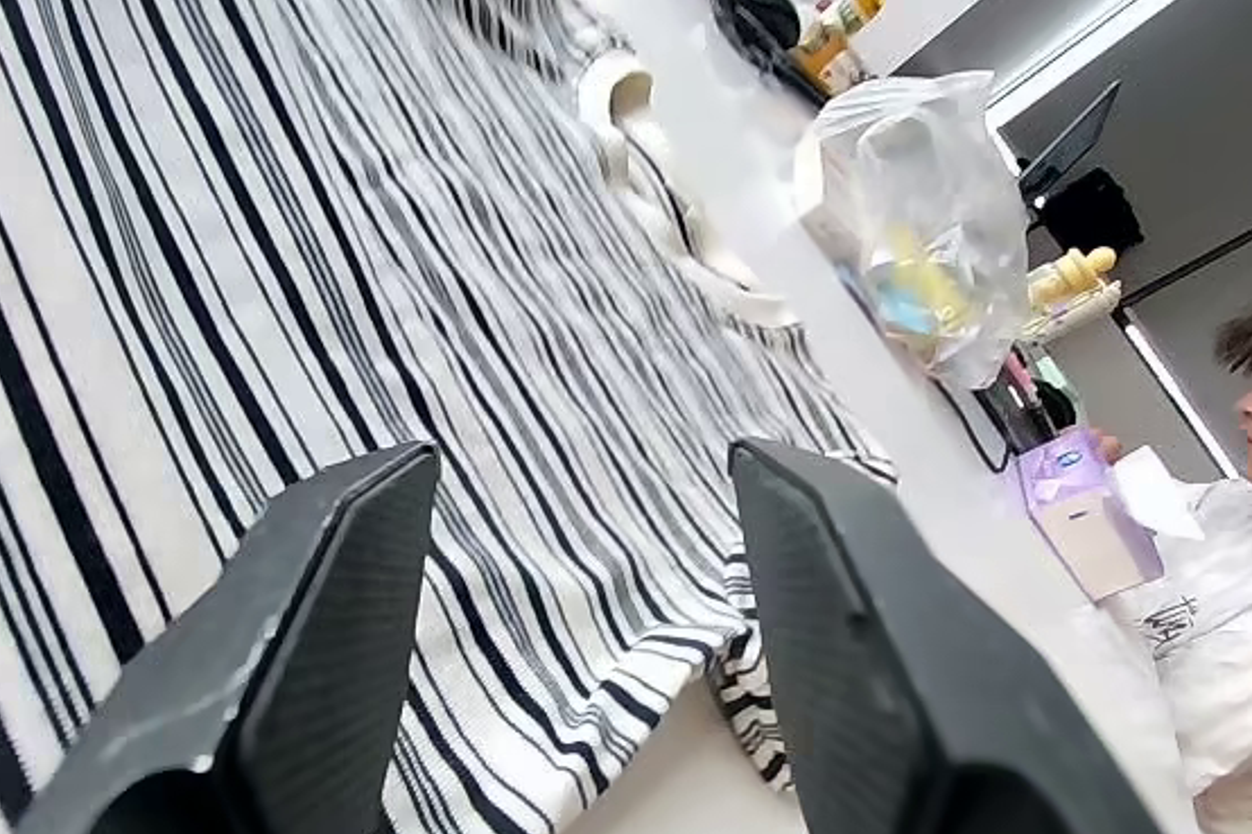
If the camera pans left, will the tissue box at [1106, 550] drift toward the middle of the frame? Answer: No
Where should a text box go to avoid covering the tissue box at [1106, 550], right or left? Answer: Left
